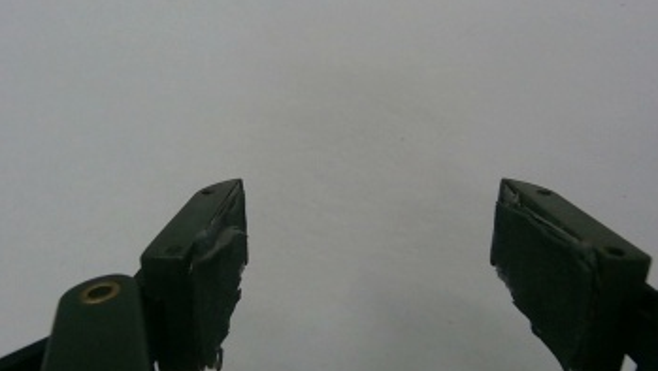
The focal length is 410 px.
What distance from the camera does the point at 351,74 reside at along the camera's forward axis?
0.647 feet

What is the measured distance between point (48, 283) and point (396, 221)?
0.140 m

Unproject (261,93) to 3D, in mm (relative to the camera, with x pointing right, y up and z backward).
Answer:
(-32, 44, -197)

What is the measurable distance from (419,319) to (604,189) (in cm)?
9.2

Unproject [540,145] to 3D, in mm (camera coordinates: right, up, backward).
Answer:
(90, 17, -172)

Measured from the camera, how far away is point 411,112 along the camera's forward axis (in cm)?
18.5

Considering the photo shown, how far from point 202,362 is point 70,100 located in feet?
0.605

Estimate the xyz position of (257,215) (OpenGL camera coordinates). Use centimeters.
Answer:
(-2.9, -1.2, -16.8)

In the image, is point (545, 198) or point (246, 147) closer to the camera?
point (545, 198)

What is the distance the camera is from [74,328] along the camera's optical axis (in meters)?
0.061

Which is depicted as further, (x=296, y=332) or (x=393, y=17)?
(x=393, y=17)

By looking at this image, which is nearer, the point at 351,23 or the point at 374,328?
the point at 374,328

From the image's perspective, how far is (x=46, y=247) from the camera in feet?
0.557

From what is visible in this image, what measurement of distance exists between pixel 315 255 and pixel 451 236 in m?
0.053

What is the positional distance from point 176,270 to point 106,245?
0.119 meters

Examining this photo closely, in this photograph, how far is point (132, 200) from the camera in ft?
0.578

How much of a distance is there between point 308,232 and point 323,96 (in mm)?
67

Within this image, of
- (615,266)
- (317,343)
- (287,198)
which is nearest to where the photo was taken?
(615,266)

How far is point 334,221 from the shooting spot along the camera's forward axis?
164 mm

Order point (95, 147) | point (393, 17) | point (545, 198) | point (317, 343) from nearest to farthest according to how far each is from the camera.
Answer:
point (545, 198) → point (317, 343) → point (95, 147) → point (393, 17)

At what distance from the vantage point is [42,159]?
0.190 meters

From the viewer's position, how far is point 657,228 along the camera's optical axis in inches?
5.99

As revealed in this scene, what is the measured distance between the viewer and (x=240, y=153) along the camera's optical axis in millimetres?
182
